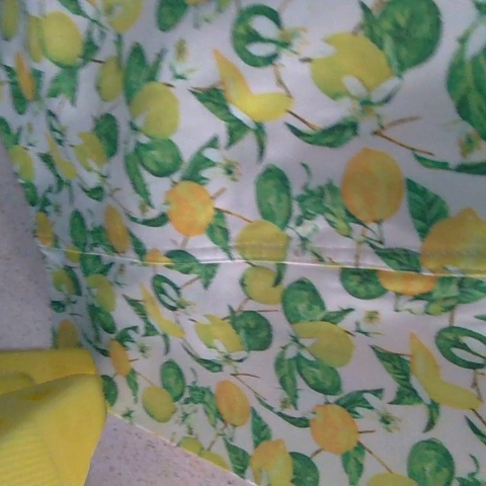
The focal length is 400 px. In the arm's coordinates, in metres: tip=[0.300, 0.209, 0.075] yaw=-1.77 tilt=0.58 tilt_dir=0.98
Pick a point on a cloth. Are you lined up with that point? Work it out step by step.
Cloth: pixel (320, 217)
Spot straight below the gripper: (387, 305)
Gap right in the image ~ -0.027 m
Gap up in the image ~ 0.030 m
Image right, in the arm's axes = (cos(yaw), sin(yaw)) = (cos(-1.77), sin(-1.77)) = (-0.198, -0.980)
Image up, in the arm's axes = (-sin(yaw), cos(yaw)) = (0.980, -0.198)
Move = gap right * image right + gap up * image up = -0.027 * (-0.198, -0.980) + 0.030 * (0.980, -0.198) = (0.035, 0.021) m
New position = tip + move = (0.300, 0.209) + (0.035, 0.021) = (0.335, 0.230) m
Length of the move = sqrt(0.035**2 + 0.021**2) = 0.041 m
Lined up (within 0.02 m)? 0.041 >= 0.02, so no
